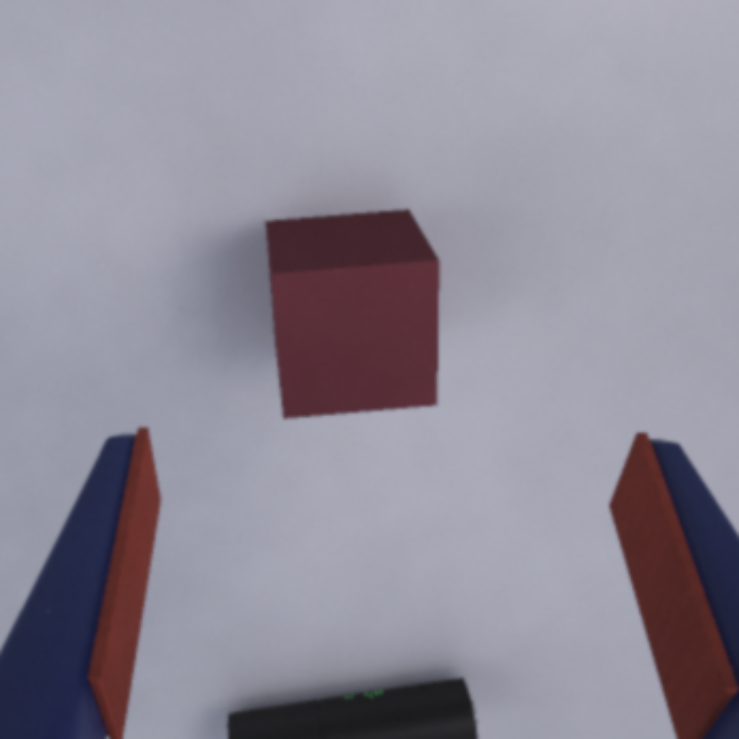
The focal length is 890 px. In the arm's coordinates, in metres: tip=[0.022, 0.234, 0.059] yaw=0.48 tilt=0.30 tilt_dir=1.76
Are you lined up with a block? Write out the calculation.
Block: pixel (354, 314)
Going straight down, the gripper lands at: (343, 314)
Gap right in the image: about 0.002 m
Gap up in the image: about 0.000 m
Image right, in the arm's axes = (cos(yaw), sin(yaw)) = (cos(0.48), sin(0.48)) = (0.887, 0.462)
Image up, in the arm's axes = (-sin(yaw), cos(yaw)) = (-0.462, 0.887)
Move = gap right * image right + gap up * image up = 0.002 * (0.887, 0.462) + 0.000 * (-0.462, 0.887) = (0.002, 0.001) m
New position = tip + move = (0.022, 0.234) + (0.002, 0.001) = (0.024, 0.235) m
Distance to move = sqrt(0.002^2 + 0.001^2) = 0.002 m
Lined up (within 0.02 m)? 0.002 < 0.02, so yes
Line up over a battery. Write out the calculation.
Battery: pixel (352, 731)
Going straight down, the gripper lands at: (343, 314)
Gap right in the image: about 0.008 m
Gap up in the image: about -0.126 m
Image right, in the arm's axes = (cos(yaw), sin(yaw)) = (cos(0.48), sin(0.48)) = (0.887, 0.462)
Image up, in the arm's axes = (-sin(yaw), cos(yaw)) = (-0.462, 0.887)
Move = gap right * image right + gap up * image up = 0.008 * (0.887, 0.462) + (-0.126) * (-0.462, 0.887) = (0.065, -0.108) m
New position = tip + move = (0.022, 0.234) + (0.065, -0.108) = (0.087, 0.126) m
Distance to move = sqrt(0.065^2 + (-0.108)^2) = 0.126 m
Lined up to begin with (within 0.02 m)? 0.126 >= 0.02, so no
